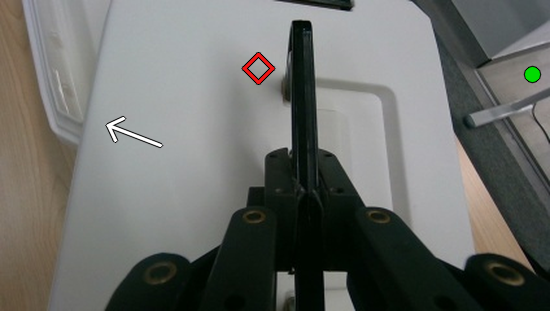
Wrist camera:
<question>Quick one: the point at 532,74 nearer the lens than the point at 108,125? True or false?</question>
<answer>false</answer>
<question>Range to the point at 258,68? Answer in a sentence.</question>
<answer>I'd estimate 18.2 centimeters.</answer>
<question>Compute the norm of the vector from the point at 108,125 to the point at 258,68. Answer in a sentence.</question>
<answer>That's roughly 9.4 centimeters.</answer>
